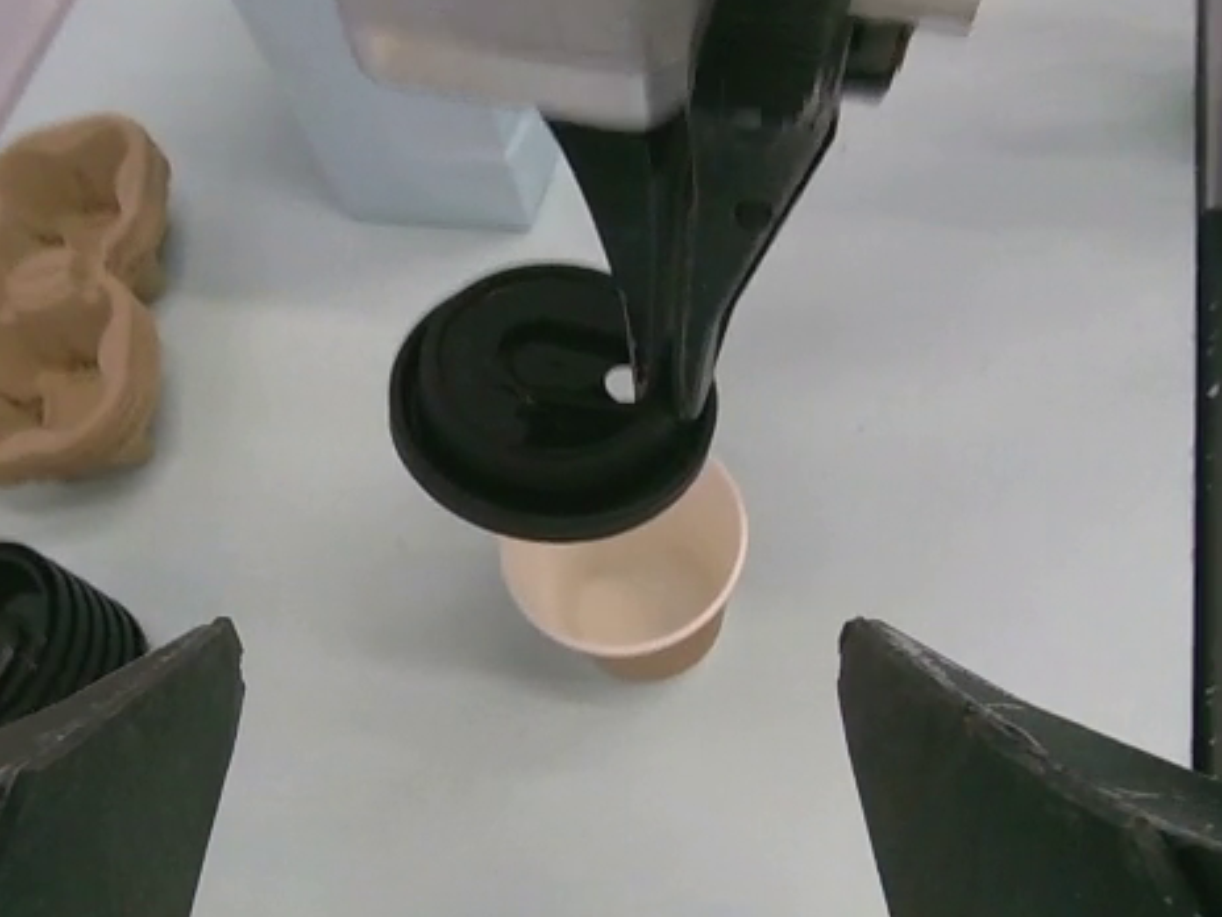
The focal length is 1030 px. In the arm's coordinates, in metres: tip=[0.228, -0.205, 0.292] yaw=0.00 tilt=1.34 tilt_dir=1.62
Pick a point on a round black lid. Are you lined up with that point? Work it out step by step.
Round black lid: at (514, 430)
Spot straight below the gripper: (703, 888)
Error right in the image ≈ -0.024 m
Error up in the image ≈ 0.088 m
Image right, in the arm's axes = (cos(yaw), sin(yaw)) = (cos(0.00), sin(0.00)) = (1.000, 0.000)
Image up, in the arm's axes = (-sin(yaw), cos(yaw)) = (0.000, 1.000)
Move = error right × image right + error up × image up = -0.024 × (1.000, 0.000) + 0.088 × (0.000, 1.000) = (-0.024, 0.088) m
New position = tip + move = (0.228, -0.205) + (-0.024, 0.088) = (0.204, -0.117) m
Length of the move = √((-0.024)² + 0.088²) = 0.091 m
Lined up (within 0.02 m)? 0.091 ≥ 0.02, so no
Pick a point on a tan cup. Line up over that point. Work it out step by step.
Tan cup: at (636, 599)
Spot straight below the gripper: (703, 888)
Error right in the image ≈ -0.020 m
Error up in the image ≈ 0.119 m
Image right, in the arm's axes = (cos(yaw), sin(yaw)) = (cos(0.00), sin(0.00)) = (1.000, 0.000)
Image up, in the arm's axes = (-sin(yaw), cos(yaw)) = (0.000, 1.000)
Move = error right × image right + error up × image up = -0.020 × (1.000, 0.000) + 0.119 × (0.000, 1.000) = (-0.020, 0.119) m
New position = tip + move = (0.228, -0.205) + (-0.020, 0.119) = (0.208, -0.086) m
Length of the move = √((-0.020)² + 0.119²) = 0.121 m
Lined up before the move (within 0.02 m)? 0.121 ≥ 0.02, so no
